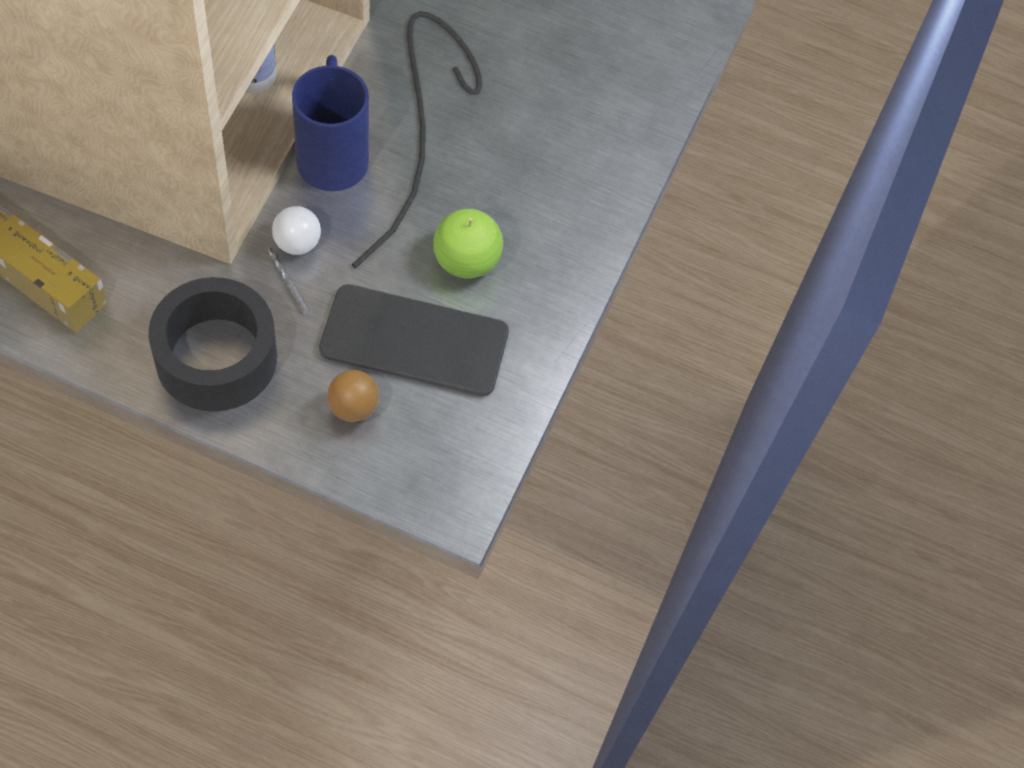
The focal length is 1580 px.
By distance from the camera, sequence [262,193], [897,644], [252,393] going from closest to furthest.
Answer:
1. [252,393]
2. [262,193]
3. [897,644]

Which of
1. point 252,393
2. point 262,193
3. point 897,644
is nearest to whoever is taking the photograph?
point 252,393

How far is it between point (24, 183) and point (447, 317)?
404mm

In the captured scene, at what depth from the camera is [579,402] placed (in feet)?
7.366

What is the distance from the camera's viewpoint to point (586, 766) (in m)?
2.003

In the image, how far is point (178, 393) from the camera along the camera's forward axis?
4.352ft

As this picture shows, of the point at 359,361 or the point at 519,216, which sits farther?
the point at 519,216

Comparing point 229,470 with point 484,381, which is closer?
point 484,381

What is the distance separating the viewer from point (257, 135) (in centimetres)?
145.9

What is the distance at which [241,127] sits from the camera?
4.795 ft

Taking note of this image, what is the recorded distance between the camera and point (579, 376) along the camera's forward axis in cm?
226.5

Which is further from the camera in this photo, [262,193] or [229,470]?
[229,470]

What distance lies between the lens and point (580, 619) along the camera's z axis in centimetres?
209.4

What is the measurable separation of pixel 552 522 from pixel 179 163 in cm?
99.3

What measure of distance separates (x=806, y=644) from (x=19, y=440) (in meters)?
1.099

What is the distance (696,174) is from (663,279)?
203mm

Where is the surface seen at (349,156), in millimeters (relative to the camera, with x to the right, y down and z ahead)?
(-146, -204, 1414)

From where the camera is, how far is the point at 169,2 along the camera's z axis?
3.655ft

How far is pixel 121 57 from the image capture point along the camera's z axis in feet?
3.922

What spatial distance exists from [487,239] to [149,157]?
11.62 inches

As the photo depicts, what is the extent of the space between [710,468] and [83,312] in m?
1.091

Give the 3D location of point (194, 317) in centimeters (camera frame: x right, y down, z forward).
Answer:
(-27.5, -5.8, 136.6)

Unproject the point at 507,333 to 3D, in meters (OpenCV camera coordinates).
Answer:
(-0.004, -0.045, 1.390)
